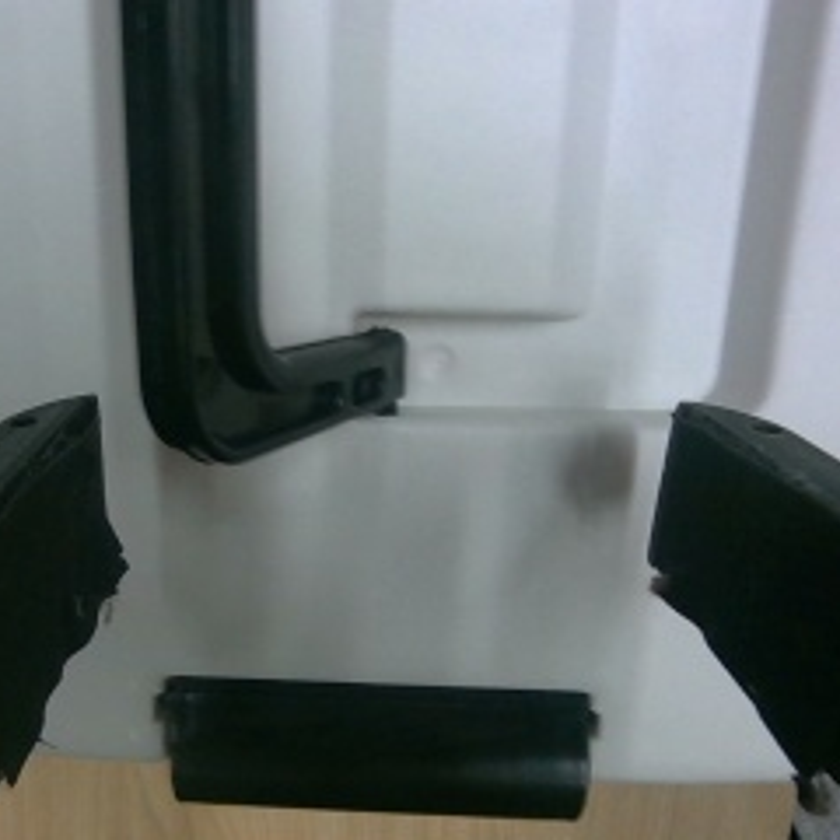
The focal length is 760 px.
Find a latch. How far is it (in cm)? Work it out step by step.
Location: (376, 743)
Edges: (164, 739), (591, 756)
Span in pixels = sqrt((591 - 164)^2 + (756 - 739)^2) = 427 px
Physical span: about 6.9 cm
Depth = focal length * physical span / span in pixels = 760 * 6.9 / 427 = 12.3 cm
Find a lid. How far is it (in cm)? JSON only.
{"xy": [481, 526], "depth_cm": 12.0}
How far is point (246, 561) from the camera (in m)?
0.122
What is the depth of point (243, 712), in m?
0.124
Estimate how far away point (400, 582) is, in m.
0.122
